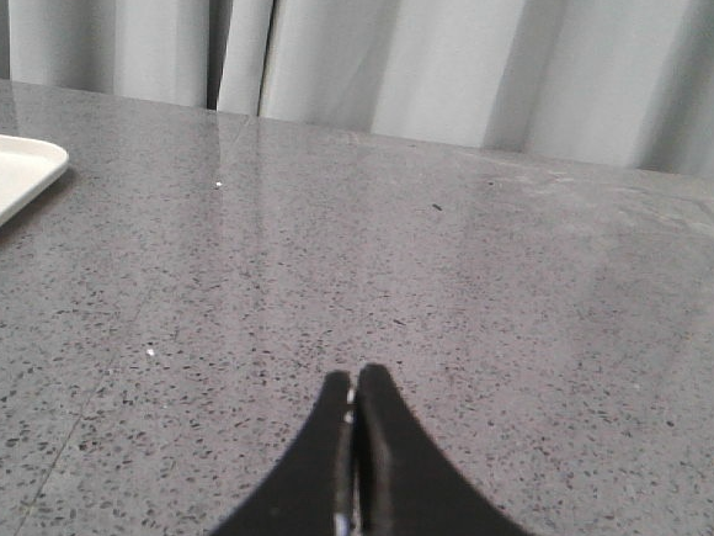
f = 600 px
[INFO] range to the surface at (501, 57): 593 mm
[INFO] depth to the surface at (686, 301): 379 mm
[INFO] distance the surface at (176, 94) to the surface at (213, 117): 53 mm
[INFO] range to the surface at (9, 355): 240 mm
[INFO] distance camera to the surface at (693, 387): 295 mm
